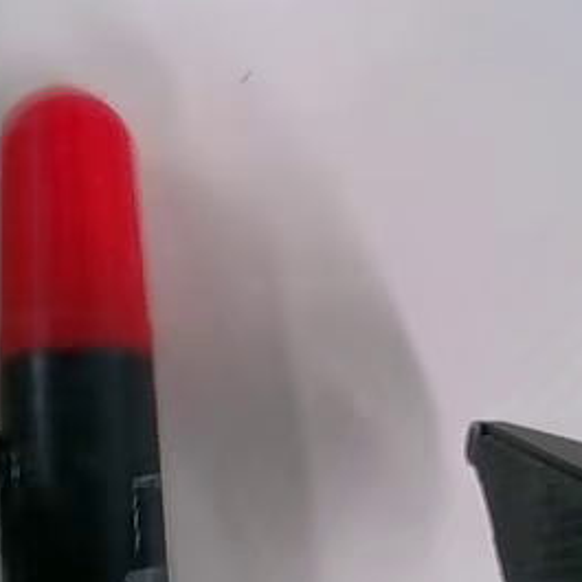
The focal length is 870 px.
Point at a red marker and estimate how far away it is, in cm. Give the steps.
Location: (75, 493)
Opposite edges: (2, 506), (161, 495)
Size in the image = sqrt((161 - 2)^2 + (506 - 495)^2) = 159 px
Real size: about 1.7 cm
Depth = focal length * real size / size in the image = 870 * 1.7 / 159 = 9.3 cm
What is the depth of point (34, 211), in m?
0.099
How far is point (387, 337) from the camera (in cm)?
11.4
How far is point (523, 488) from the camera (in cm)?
8.9
